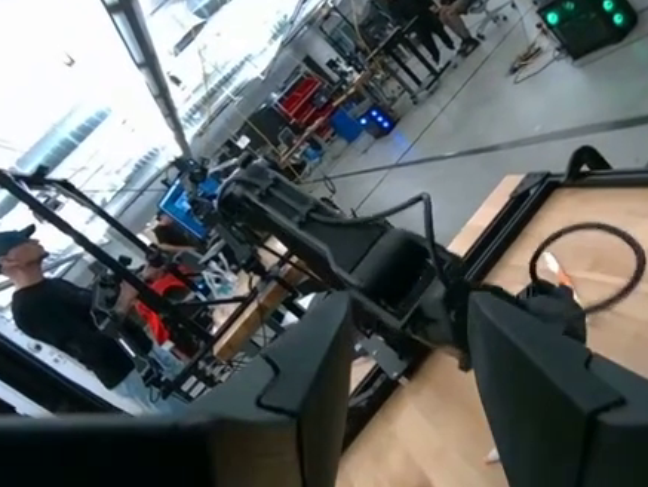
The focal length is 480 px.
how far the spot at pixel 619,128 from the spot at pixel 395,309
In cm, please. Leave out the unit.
250.3
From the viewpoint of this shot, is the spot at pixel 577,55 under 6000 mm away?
yes
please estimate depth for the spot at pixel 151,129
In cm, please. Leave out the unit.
495.8
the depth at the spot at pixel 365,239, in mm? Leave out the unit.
442
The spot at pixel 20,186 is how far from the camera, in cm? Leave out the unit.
193.4
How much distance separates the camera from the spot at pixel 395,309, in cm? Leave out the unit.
41.7
